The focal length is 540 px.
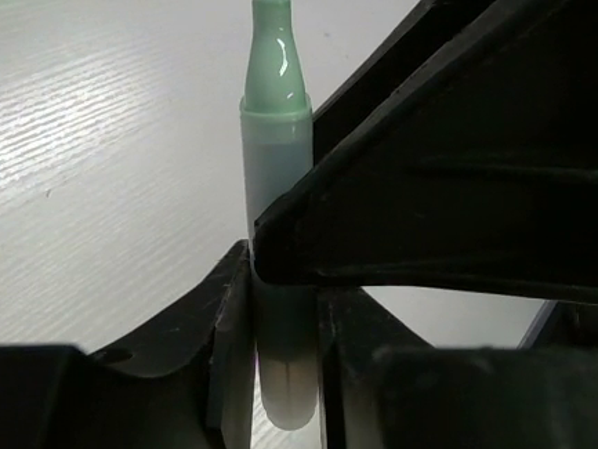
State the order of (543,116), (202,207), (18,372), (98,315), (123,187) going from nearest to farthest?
(18,372) → (543,116) → (98,315) → (123,187) → (202,207)

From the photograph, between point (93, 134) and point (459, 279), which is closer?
point (459, 279)

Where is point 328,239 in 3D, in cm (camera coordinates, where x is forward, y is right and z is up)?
(10.4, 0.6, -0.3)

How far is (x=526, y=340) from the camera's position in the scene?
16.80 inches

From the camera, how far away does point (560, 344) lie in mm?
434

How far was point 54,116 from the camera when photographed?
0.268 metres

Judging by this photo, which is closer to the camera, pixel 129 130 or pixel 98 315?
pixel 98 315

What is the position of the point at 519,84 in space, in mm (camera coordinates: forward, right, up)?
(87, 36, 23)

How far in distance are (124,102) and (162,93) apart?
23mm

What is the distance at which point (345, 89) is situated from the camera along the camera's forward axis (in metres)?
0.125

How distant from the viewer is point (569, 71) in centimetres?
8.4

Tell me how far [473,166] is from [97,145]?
0.228 m

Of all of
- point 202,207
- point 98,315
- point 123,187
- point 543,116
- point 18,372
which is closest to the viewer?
point 18,372

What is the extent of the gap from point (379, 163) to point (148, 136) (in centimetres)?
22.1

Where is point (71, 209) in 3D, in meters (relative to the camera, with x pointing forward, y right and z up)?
(0.262, -0.110, 0.008)

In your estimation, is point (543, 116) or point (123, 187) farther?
point (123, 187)

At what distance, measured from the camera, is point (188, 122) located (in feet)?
1.011

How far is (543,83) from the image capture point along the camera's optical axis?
8.6 cm

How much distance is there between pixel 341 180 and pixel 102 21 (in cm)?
25.0

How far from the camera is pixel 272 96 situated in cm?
9.9

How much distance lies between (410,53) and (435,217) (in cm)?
4.3

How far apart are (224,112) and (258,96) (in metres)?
0.231

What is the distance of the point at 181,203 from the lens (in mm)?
294
